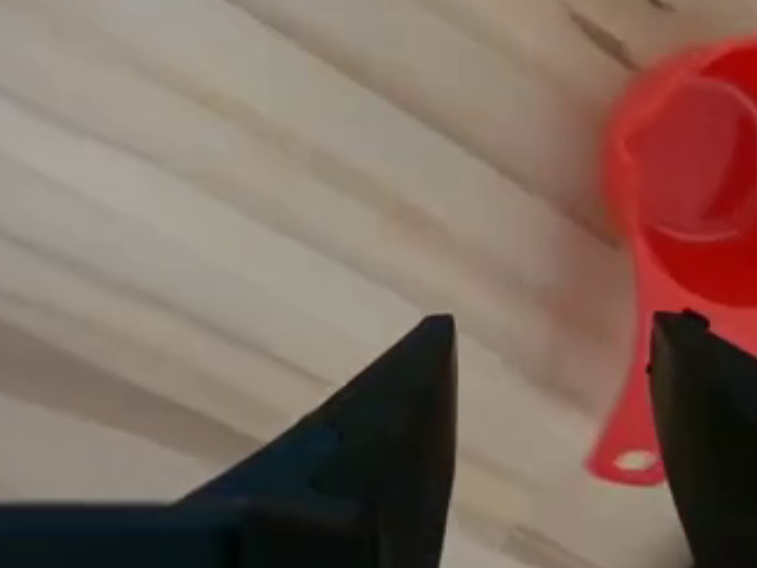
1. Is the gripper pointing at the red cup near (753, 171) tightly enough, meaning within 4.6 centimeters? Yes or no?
No.
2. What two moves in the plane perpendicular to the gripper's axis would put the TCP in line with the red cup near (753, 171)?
77 millimeters right and 20 millimeters down.
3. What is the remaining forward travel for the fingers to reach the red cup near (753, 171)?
146 millimeters.
